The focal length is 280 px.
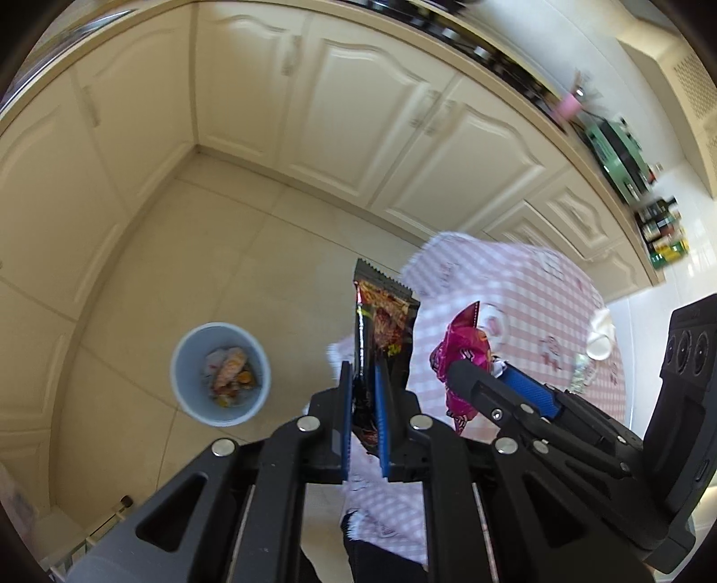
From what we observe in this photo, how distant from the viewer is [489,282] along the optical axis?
0.33 meters

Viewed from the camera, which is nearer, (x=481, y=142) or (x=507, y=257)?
(x=507, y=257)

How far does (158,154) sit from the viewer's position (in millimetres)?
684

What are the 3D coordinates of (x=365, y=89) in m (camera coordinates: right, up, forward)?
(0.011, 0.572, 0.595)

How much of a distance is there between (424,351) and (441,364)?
0.648ft

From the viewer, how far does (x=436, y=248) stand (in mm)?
618

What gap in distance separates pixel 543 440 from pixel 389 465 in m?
0.07

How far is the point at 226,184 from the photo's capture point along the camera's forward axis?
980 millimetres

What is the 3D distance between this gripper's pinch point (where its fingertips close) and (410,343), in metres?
0.03

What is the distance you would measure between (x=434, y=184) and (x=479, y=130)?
267mm

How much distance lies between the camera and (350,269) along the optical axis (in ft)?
3.45

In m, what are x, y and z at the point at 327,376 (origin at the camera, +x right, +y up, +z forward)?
(-0.114, -0.257, 0.896)

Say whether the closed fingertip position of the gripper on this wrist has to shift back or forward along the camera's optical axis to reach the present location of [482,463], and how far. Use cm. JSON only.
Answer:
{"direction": "back", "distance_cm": 6.6}

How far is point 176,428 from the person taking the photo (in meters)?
0.67

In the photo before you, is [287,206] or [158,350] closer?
[158,350]

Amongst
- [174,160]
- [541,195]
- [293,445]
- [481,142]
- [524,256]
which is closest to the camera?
[293,445]

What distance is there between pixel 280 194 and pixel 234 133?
32.9 centimetres

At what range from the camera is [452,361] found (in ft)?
0.47

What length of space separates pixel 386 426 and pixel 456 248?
1.744 ft

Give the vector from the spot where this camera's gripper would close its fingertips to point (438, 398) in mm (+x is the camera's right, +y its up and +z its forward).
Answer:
(86, -76, 156)

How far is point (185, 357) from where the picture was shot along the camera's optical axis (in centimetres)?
57.3

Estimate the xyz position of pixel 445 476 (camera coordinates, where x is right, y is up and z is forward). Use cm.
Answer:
(2.1, -4.3, 5.5)

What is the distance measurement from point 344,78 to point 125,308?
1.02 m

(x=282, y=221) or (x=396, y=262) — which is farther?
(x=396, y=262)

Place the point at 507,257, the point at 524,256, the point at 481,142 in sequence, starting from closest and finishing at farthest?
the point at 524,256 < the point at 507,257 < the point at 481,142

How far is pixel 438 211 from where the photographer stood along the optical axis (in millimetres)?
947

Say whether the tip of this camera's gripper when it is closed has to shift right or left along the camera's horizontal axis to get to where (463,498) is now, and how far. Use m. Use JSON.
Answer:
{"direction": "right", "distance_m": 0.023}
